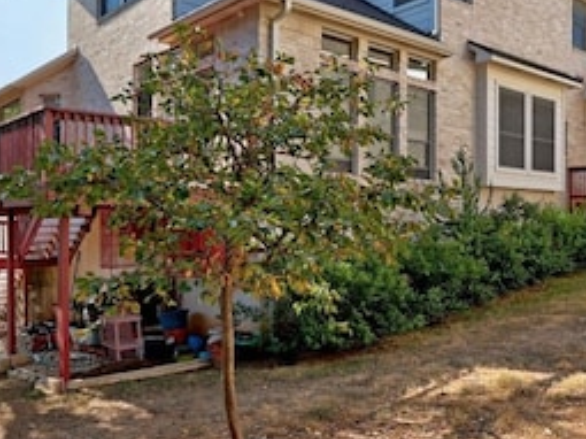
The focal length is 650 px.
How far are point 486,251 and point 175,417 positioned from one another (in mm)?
6487

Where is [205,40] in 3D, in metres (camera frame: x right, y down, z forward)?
(-0.60, -1.26, 4.55)

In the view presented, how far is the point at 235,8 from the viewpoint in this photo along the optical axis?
31.7 feet

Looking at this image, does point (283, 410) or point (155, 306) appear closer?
point (283, 410)

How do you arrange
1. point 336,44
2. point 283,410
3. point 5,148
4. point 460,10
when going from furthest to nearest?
point 460,10, point 336,44, point 5,148, point 283,410

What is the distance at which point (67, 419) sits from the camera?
20.9ft

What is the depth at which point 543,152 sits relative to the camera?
13998mm

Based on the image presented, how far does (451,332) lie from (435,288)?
797mm

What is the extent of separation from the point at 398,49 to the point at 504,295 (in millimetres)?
4642

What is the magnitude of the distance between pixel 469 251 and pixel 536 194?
13.4ft

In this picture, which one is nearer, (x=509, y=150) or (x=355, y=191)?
(x=355, y=191)

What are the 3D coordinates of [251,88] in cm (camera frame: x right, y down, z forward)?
(-25, -81, 397)

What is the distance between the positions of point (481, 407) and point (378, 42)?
7247 mm

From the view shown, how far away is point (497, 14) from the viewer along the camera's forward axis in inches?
537

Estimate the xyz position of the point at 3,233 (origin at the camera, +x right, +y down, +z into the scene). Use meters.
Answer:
(-5.15, 0.24, 11.67)

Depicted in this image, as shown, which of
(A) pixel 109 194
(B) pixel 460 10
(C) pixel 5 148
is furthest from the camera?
(B) pixel 460 10

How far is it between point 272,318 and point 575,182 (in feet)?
31.8

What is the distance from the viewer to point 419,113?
11873 millimetres

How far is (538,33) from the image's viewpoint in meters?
14.9

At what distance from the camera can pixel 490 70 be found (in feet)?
42.0

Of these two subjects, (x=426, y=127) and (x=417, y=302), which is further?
(x=426, y=127)

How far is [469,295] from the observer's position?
33.2ft

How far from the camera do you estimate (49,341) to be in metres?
9.64
